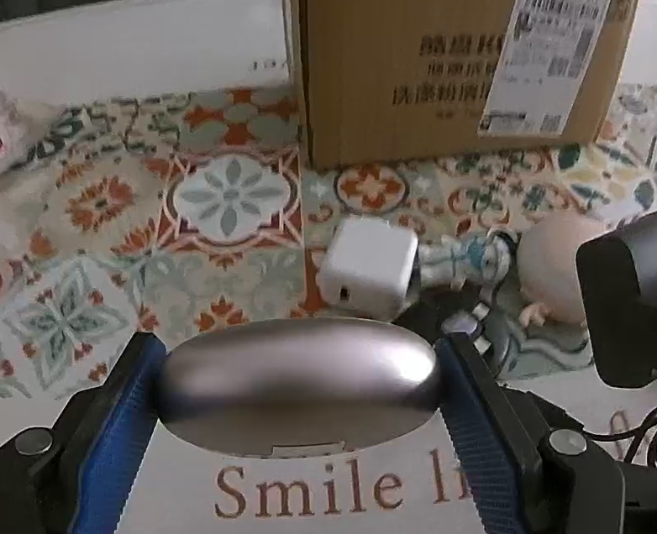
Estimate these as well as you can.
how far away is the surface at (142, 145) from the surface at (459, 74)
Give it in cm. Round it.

about 24 cm

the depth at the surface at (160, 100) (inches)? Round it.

about 17 in

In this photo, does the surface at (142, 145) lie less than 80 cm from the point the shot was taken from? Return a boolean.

true

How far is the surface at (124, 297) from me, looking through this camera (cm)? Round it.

about 28 cm

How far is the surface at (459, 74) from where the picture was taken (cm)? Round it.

about 30 cm

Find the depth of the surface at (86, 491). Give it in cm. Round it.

about 7 cm

